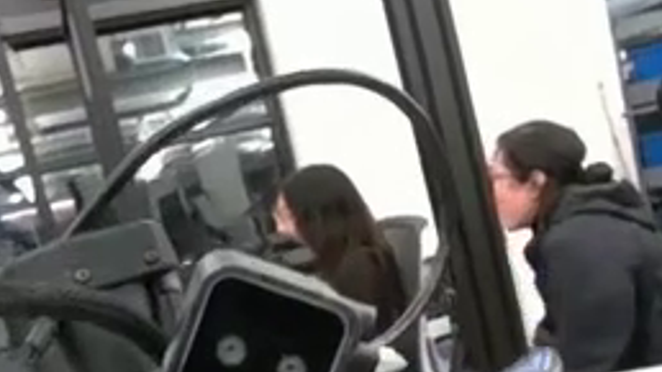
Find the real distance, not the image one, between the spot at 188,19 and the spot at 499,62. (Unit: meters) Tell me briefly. Just about 1.60 m.
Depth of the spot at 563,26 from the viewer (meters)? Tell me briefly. Roughly 4.37 m from the viewpoint.
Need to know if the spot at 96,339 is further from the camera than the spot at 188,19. No.
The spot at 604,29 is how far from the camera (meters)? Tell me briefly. Approximately 4.40 m.
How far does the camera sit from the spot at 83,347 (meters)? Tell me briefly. I'd say 0.26 m.
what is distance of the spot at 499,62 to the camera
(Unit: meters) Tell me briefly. Its depth is about 4.28 m.
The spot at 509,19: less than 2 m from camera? No.
